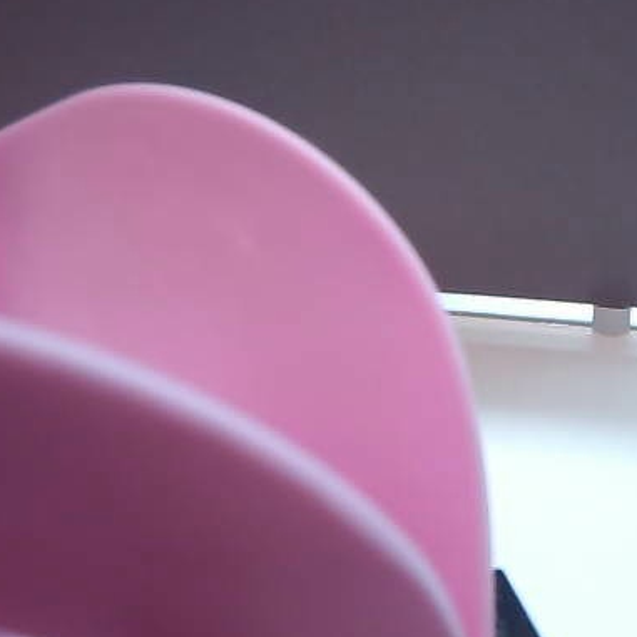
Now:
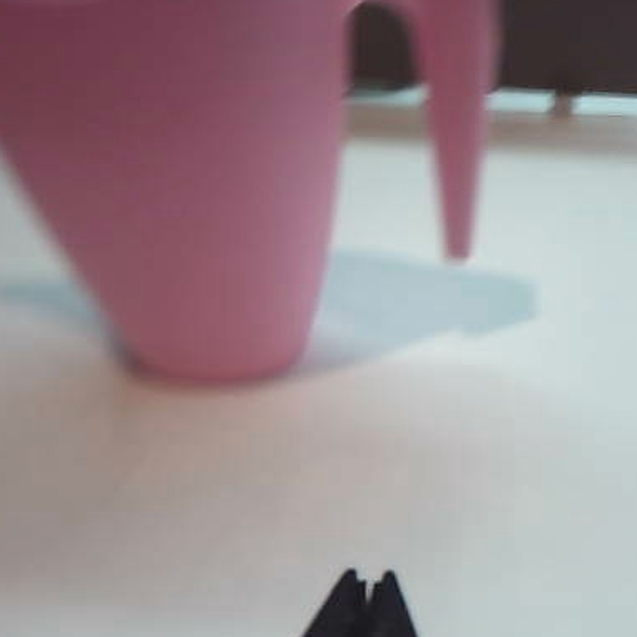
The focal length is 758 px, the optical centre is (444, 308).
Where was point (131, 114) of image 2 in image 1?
out of view
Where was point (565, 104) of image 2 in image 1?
[613, 322]
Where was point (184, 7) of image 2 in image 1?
out of view
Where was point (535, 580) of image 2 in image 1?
out of view
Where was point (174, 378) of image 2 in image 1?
out of view
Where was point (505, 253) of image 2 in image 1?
out of view
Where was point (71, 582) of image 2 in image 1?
out of view
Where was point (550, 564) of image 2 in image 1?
out of view
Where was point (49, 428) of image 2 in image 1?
out of view
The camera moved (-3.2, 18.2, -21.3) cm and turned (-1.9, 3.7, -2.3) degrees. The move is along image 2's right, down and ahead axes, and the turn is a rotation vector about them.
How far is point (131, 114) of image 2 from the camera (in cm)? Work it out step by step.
Match in image 1: out of view, so can't triangulate
Depth ≈ 26.6 cm
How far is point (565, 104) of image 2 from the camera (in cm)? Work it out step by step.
Match in image 1: (613, 322)
Lens distortion: small
With the camera's turn undone = (613, 322) rotated by (1.9, -3.7, 2.3) degrees = (562, 303)
Parallax in y = 303 - 104 = 199 px
Pixels from centre = 303 - 308 = -5 px
Depth = (focal length * move down - pixels from centre * move ahead) / parallax = (758 * 18.2 - (-5) * (-21.3)) / 199 = (13795.6 - 106.5) / 199 = 13689.1 / 199 = 68.8 cm
